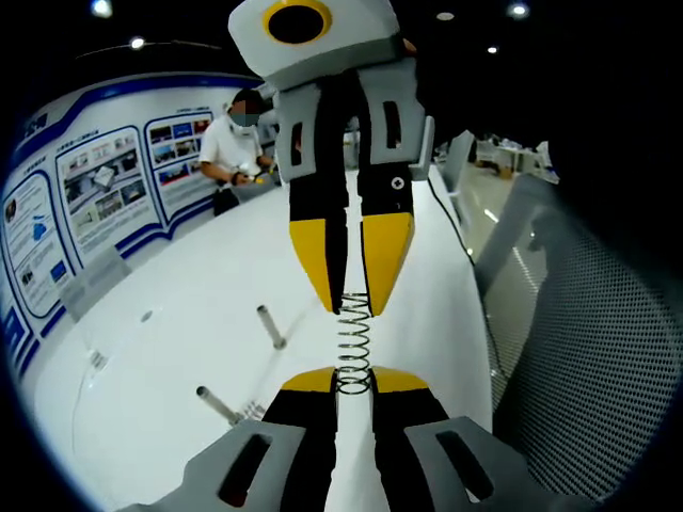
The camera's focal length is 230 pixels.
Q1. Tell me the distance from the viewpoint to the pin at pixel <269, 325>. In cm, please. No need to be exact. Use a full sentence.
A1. Along the camera's viewing axis, the pin at pixel <269, 325> is 23 centimeters out.

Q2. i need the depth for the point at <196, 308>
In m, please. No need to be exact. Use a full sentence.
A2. Along the camera's viewing axis, the point at <196, 308> is 0.34 meters out.

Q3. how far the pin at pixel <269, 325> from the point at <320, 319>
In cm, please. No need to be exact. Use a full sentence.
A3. The distance of the pin at pixel <269, 325> from the point at <320, 319> is about 7 centimeters.

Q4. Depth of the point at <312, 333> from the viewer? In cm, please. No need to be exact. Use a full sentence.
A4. From the lens, the point at <312, 333> is about 26 centimeters away.

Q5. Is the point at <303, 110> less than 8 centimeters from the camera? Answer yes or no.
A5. No.

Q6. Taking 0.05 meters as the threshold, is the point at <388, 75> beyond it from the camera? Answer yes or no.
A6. Yes.

